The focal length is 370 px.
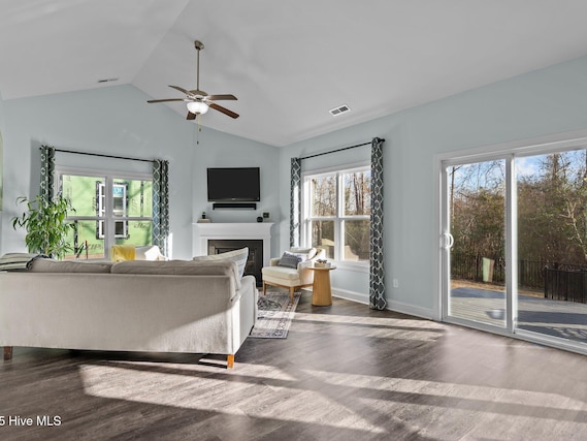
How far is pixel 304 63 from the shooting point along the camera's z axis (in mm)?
4581

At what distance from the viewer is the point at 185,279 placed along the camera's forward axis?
311 centimetres

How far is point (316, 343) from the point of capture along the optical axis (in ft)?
12.3

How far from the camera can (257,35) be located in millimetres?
4262

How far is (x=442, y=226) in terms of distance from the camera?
4.61 m

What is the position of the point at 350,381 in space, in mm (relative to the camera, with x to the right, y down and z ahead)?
(440, 1247, 2861)

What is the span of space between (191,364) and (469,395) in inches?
87.7

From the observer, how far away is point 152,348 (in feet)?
10.5

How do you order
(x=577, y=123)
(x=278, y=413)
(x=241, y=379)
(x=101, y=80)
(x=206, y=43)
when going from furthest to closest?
1. (x=101, y=80)
2. (x=206, y=43)
3. (x=577, y=123)
4. (x=241, y=379)
5. (x=278, y=413)

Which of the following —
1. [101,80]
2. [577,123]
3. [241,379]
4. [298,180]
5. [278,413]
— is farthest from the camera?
[298,180]

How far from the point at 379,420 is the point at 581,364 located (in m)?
2.18

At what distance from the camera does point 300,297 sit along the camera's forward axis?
5925 millimetres

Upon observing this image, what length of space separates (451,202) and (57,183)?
582cm

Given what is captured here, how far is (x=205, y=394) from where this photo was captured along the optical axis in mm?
2661

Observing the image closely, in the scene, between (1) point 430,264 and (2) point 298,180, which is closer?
(1) point 430,264

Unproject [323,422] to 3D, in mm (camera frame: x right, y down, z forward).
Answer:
(185, 1245, 2276)

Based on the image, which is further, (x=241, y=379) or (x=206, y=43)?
(x=206, y=43)

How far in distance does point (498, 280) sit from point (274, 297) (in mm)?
3166

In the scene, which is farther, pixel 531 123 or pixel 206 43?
pixel 206 43

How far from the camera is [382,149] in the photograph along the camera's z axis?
210 inches

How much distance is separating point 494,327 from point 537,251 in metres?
0.97

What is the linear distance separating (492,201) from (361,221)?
2126 mm

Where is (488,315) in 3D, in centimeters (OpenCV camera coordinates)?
(224, 109, 422)
